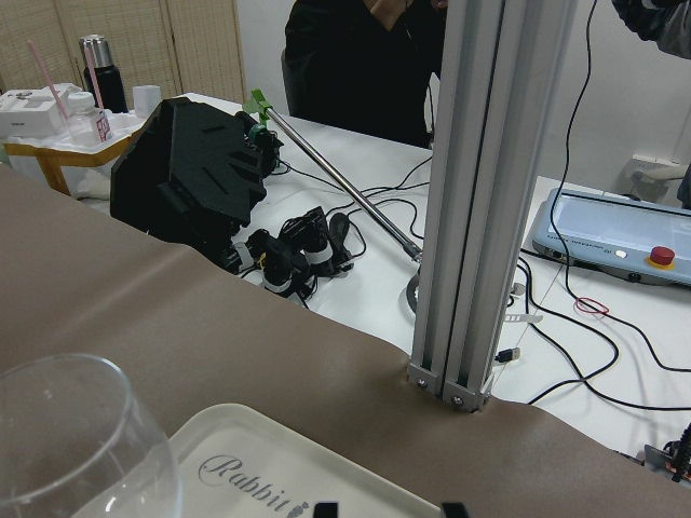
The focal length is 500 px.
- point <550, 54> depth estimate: 25.8 centimetres
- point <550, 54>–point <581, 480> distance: 29.7 centimetres
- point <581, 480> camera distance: 36.4 centimetres
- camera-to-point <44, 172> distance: 90.4 centimetres
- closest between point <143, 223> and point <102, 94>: Point <143, 223>
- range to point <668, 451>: 48.7 centimetres
